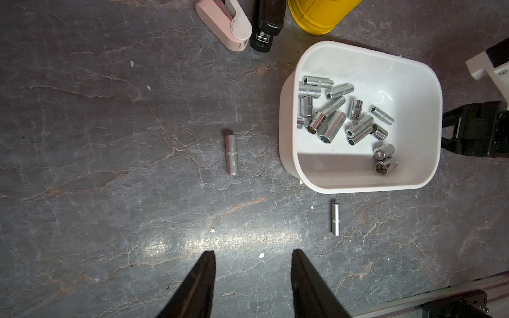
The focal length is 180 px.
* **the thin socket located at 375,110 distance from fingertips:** 12.4in
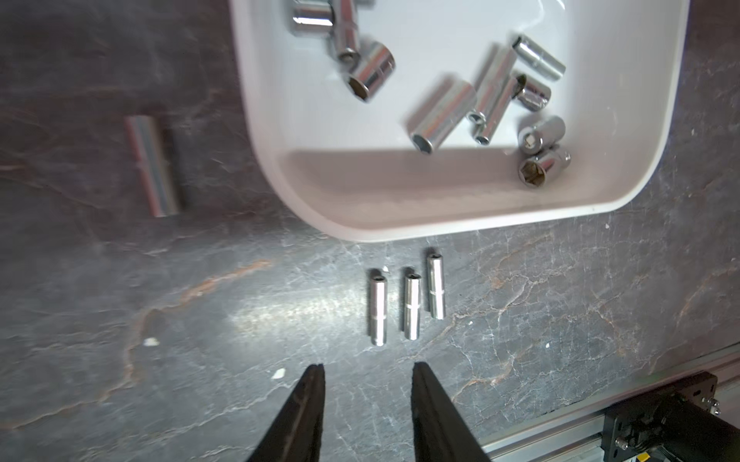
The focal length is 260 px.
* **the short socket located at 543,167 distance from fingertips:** 7.5in
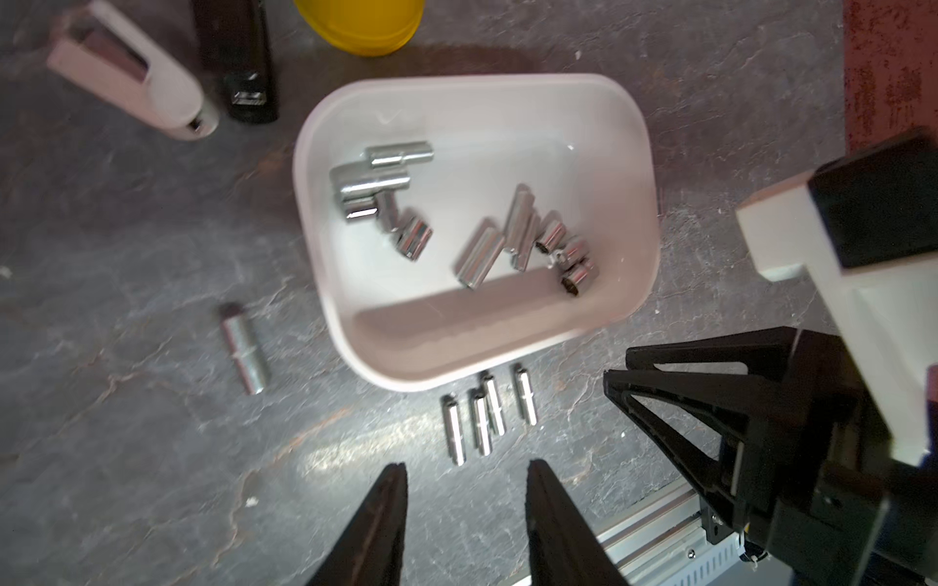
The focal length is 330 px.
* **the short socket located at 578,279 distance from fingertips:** 8.7in
